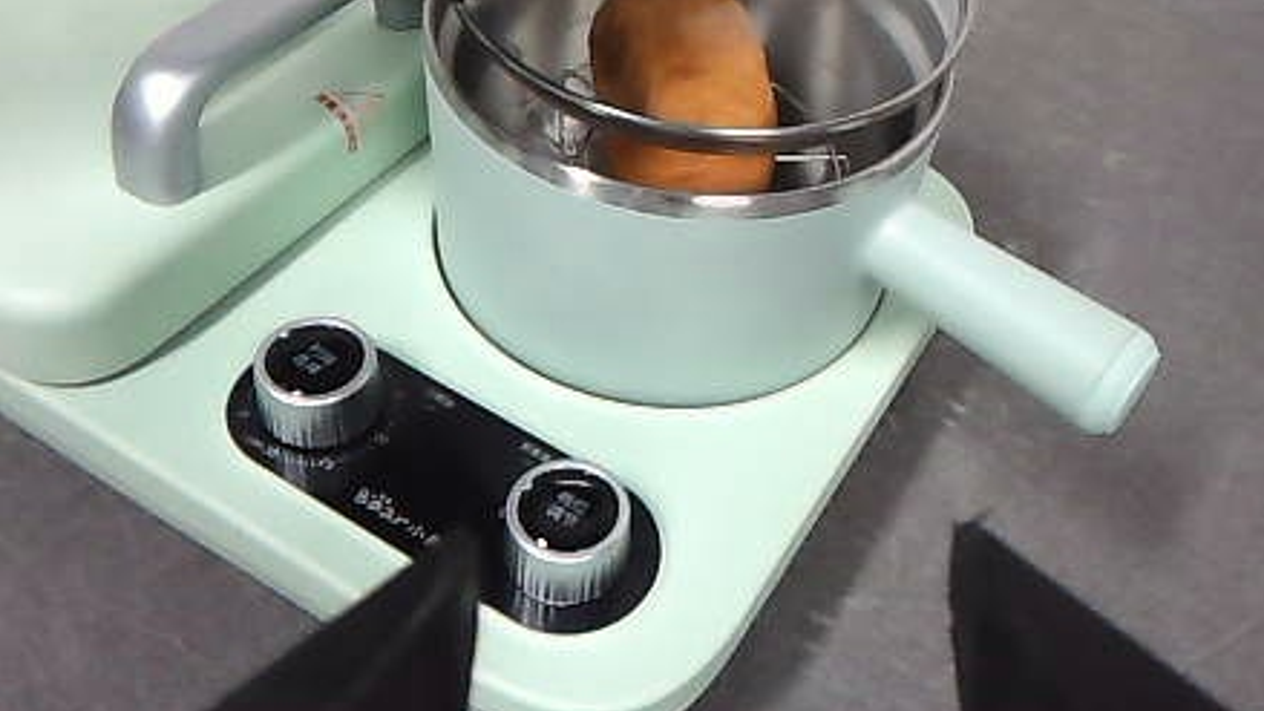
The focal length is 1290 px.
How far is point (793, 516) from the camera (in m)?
0.37
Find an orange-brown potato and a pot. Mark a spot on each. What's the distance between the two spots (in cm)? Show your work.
Orange-brown potato: at (678, 50), depth ≈ 37.5 cm
Pot: at (646, 295), depth ≈ 36.0 cm
Offset in the image plane ≈ 7.1 cm
Depth offset = 37.5 − 36.0 = 1.5 cm
Total distance = √(offset in the image plane² + depth offset²) = √(7.1² + 1.5²) = 7.3 cm
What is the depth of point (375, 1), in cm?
42.8
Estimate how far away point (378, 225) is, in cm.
42.7
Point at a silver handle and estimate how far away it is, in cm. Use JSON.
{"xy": [185, 64], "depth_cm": 36.5}
